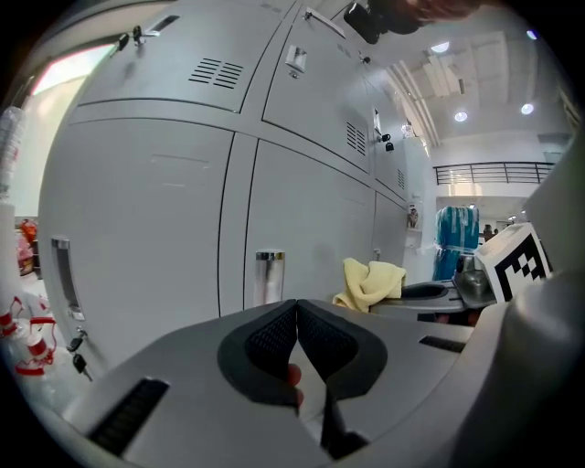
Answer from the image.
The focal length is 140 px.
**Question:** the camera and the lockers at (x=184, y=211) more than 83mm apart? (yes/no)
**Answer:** yes

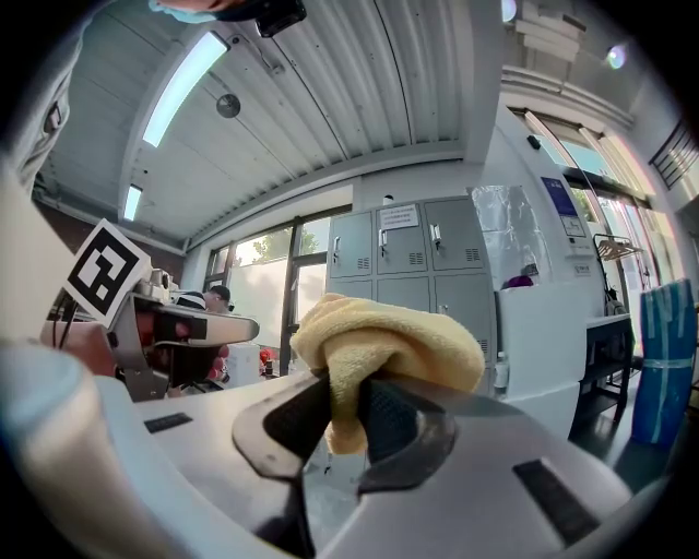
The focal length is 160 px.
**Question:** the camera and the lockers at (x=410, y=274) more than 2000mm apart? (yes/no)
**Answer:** no

